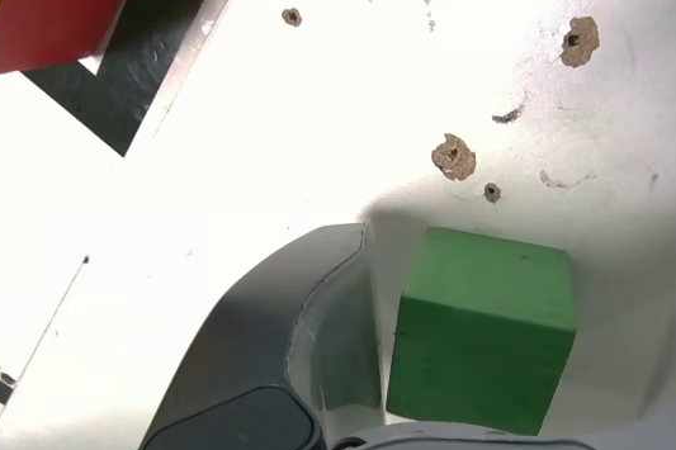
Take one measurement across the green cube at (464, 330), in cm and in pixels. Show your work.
True size: about 3.9 cm
Endpoints: (398, 318), (569, 349)
Apparent size = sqrt((569 - 398)^2 + (349 - 318)^2) = 174 px
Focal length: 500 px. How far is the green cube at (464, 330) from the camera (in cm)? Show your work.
Depth = focal length * true size / apparent size = 500 * 3.9 / 174 = 11.2 cm
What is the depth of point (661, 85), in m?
0.115
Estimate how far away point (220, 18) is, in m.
0.132
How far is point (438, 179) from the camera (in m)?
0.140
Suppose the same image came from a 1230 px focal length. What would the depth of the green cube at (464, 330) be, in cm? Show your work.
Depth = focal length * true size / apparent size = 1230 * 3.9 / 174 = 27.6 cm
